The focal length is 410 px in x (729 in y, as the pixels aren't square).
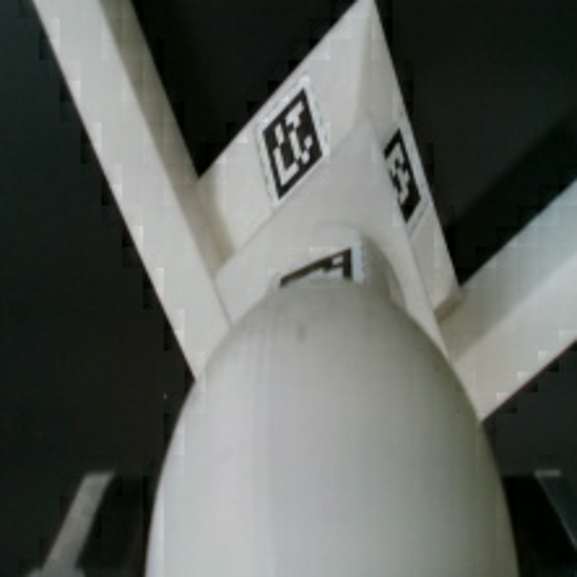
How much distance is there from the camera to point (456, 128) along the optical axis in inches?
6.97

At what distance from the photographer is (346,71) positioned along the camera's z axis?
0.537ft

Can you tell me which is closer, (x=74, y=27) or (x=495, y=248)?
(x=74, y=27)

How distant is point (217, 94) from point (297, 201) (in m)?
0.071

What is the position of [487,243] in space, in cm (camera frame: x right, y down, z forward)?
(9.0, -1.2, 18.6)

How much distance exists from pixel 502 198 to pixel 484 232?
0.011 metres

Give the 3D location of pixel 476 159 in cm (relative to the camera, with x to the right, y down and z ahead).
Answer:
(8.2, -3.2, 17.9)

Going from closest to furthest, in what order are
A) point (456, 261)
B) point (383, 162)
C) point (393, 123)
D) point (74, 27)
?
point (383, 162), point (74, 27), point (393, 123), point (456, 261)

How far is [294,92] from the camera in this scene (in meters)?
0.168

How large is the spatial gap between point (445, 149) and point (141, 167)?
0.414 ft

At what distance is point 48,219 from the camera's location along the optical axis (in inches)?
7.42

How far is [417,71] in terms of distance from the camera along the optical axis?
173mm

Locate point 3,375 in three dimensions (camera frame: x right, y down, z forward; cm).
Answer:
(-13.8, 2.4, 20.0)

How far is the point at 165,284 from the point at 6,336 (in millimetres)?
92

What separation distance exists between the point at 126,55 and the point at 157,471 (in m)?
0.120

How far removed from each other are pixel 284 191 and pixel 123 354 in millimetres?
96

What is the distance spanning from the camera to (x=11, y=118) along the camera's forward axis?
178 millimetres

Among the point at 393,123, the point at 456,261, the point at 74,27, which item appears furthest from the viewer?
the point at 456,261

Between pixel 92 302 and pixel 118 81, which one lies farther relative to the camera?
pixel 92 302

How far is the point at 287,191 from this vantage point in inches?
6.55

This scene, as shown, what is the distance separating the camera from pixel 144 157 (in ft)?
0.505

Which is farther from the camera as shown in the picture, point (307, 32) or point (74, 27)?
point (307, 32)

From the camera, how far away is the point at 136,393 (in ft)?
0.678
